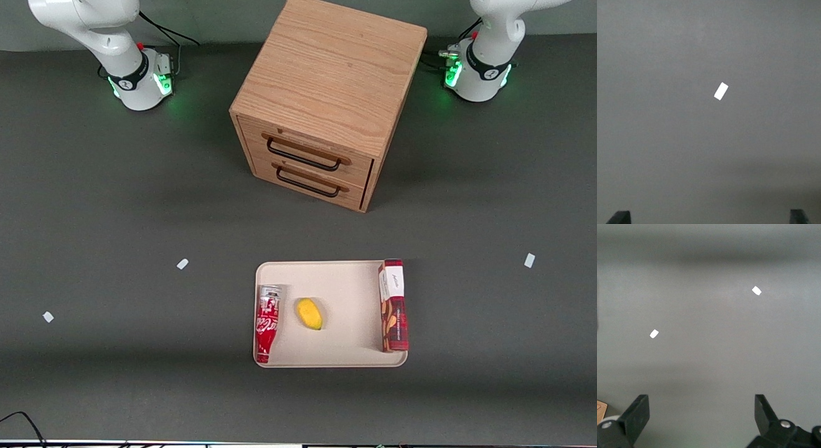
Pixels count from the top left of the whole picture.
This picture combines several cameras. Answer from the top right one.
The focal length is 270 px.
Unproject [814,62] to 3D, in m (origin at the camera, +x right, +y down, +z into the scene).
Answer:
(0.236, -0.110, 0.593)

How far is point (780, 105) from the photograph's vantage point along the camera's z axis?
0.608 meters

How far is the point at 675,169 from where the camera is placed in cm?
64.2

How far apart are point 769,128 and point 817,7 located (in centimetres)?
28.3

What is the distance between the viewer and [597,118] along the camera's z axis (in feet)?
2.109

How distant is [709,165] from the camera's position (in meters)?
0.635

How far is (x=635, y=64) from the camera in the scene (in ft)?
2.044

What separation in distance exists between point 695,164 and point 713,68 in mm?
224

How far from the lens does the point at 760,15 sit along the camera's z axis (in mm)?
592

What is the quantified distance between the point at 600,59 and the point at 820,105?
50.6 centimetres

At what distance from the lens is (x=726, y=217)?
64.5 centimetres

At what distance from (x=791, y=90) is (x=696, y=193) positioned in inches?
12.91

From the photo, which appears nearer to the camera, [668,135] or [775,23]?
[775,23]

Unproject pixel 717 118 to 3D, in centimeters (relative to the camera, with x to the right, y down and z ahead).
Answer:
(2.1, 1.6, 62.2)

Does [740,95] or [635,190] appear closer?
[740,95]

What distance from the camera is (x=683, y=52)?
2.011ft
